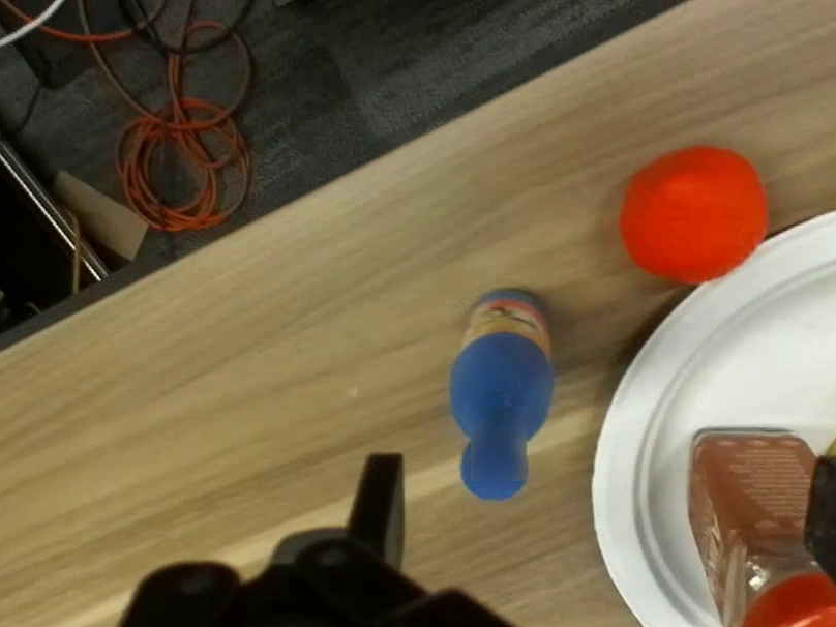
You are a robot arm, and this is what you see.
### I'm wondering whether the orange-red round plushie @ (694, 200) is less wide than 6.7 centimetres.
Yes

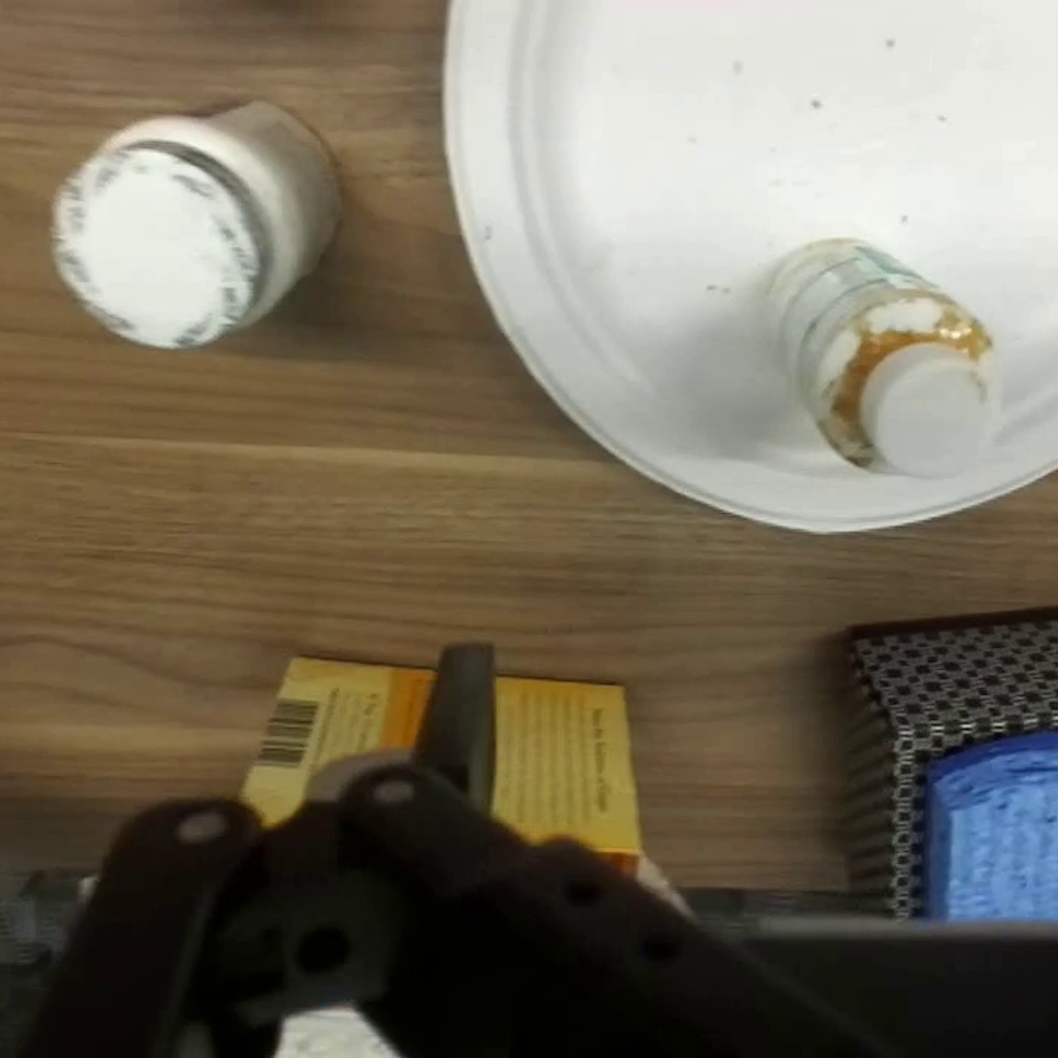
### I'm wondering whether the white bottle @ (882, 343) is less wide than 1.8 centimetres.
No

